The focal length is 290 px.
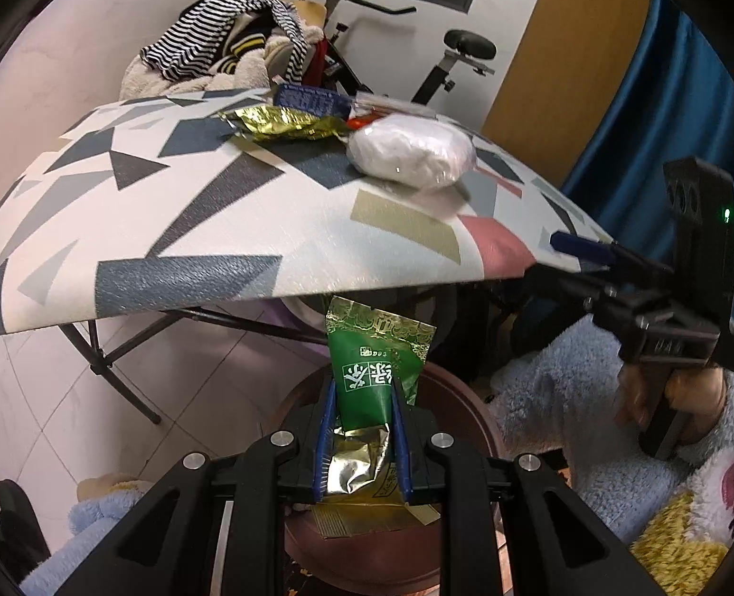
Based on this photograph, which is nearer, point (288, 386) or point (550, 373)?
point (550, 373)

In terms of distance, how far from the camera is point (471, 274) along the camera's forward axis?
0.710 feet

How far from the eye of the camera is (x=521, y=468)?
2.44 inches

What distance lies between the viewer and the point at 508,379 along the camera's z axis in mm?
414

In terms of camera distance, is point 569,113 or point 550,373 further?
point 569,113

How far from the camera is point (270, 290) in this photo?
0.503ft

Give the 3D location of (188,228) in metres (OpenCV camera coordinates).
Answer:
(-0.113, -0.045, 0.157)

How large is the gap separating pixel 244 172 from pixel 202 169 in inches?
1.60

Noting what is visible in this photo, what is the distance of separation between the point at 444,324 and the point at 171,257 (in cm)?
52.6

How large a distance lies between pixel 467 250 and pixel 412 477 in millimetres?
190

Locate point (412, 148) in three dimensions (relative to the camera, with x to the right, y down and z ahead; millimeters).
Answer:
(37, -121, 213)

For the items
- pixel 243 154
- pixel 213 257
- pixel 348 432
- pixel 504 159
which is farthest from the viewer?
pixel 504 159

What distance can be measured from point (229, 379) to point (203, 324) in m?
0.168

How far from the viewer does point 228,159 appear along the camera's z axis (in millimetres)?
226

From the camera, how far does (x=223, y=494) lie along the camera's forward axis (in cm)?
6.0

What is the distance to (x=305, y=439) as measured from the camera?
8.0cm

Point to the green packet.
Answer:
[377,368]

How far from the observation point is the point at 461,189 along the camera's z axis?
29.9 cm
